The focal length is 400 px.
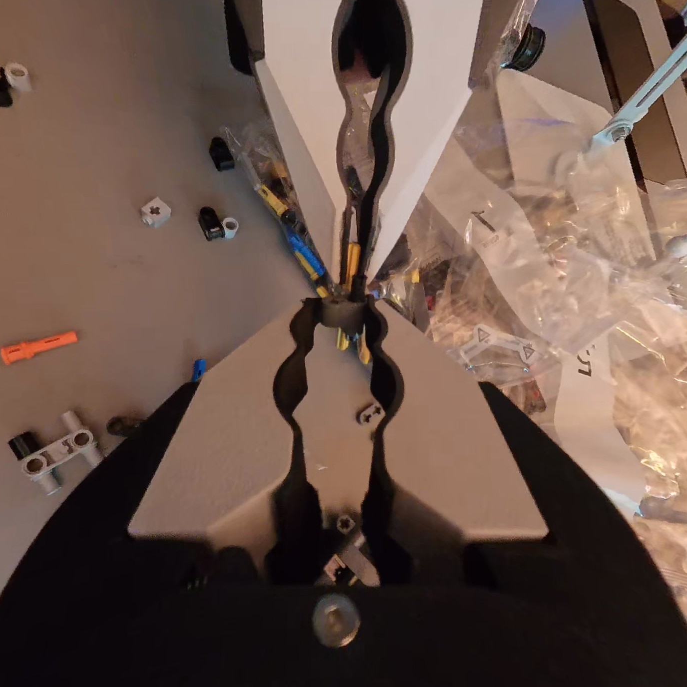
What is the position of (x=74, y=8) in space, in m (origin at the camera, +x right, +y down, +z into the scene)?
(-0.133, -0.165, 0.195)

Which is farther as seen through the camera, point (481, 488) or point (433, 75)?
point (433, 75)

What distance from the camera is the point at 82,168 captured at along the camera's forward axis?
18.0cm

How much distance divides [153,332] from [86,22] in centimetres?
16.1

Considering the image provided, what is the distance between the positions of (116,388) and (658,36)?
0.730m

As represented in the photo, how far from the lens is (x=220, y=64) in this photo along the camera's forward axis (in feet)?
0.737

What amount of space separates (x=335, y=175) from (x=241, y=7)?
4.6 cm

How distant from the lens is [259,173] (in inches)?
8.38

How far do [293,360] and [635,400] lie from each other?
27.9 centimetres

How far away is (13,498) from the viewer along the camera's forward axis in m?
0.145

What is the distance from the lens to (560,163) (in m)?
0.335

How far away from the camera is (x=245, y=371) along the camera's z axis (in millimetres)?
96

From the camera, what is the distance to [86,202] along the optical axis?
17.8cm

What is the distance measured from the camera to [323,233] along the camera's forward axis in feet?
0.407

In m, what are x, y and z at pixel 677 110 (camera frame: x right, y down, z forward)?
(0.401, -0.281, 0.486)

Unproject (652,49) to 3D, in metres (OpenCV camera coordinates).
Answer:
(0.378, -0.362, 0.495)

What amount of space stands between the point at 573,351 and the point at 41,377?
25.1 centimetres

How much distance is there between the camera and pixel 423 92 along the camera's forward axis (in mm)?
114

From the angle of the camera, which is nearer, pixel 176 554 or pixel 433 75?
pixel 176 554

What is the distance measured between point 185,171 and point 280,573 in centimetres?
19.5
